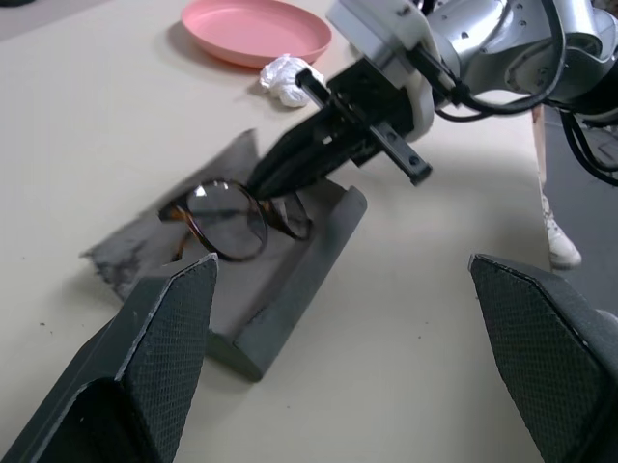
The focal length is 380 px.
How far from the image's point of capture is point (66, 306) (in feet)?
0.698

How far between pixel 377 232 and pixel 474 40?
0.144m

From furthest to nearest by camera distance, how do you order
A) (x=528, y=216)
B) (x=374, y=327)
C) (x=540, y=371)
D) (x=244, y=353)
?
(x=528, y=216)
(x=374, y=327)
(x=244, y=353)
(x=540, y=371)

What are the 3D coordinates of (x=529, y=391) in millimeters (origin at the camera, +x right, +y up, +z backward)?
(44, -32, -75)

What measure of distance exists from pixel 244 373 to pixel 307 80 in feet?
0.610

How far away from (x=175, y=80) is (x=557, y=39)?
0.344 metres

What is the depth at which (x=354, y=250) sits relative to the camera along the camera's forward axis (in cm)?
27.4

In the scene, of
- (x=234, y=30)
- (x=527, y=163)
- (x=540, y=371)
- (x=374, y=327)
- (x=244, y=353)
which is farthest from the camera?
(x=234, y=30)

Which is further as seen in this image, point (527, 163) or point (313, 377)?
point (527, 163)

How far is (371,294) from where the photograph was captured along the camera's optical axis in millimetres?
251

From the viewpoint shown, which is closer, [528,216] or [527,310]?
[527,310]

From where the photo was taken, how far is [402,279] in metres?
0.263

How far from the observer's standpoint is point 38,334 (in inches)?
7.93

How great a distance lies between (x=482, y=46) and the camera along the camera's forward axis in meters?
0.245

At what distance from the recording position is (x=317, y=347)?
8.66 inches

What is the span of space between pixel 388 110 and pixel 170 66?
304 millimetres

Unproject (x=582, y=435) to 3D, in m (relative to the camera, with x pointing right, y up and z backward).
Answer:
(0.044, -0.033, -0.061)

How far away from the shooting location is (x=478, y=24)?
243mm

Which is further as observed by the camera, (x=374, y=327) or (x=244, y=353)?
(x=374, y=327)

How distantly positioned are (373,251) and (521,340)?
0.198m

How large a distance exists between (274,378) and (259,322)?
0.109 ft

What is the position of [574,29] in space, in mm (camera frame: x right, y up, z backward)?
(165, 128, -235)

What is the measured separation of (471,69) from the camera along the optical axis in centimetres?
25.4
